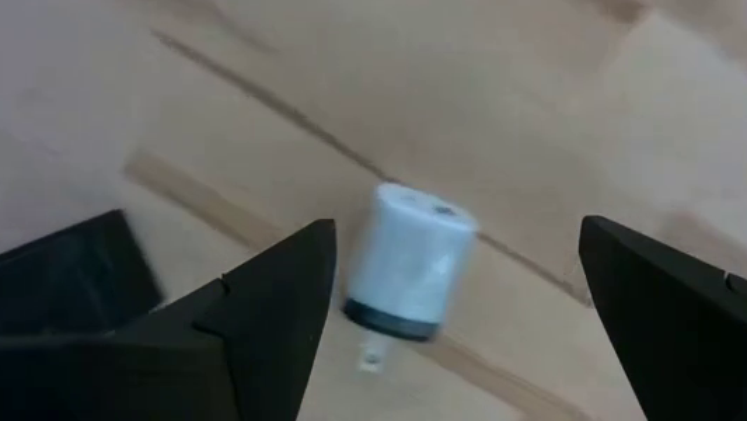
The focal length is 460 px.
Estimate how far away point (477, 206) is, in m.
0.146
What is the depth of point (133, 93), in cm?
14.2
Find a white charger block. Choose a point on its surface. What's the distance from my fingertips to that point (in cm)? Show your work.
Where the fingertips would meet: pixel (471, 243), depth: about 10.9 cm
White charger block: pixel (421, 230), depth: about 11.9 cm
Forward = object depth - fingertip depth = 11.9 - 10.9 = 1.0 cm
Right of the fingertips: about -1.2 cm
Down from the fingertips: about -0.1 cm
Total distance = sqrt(forward^2 + right^2 + down^2) = sqrt(1.0^2 + (-1.2)^2 + (-0.1)^2) = 1.6 cm
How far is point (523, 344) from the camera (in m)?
0.153
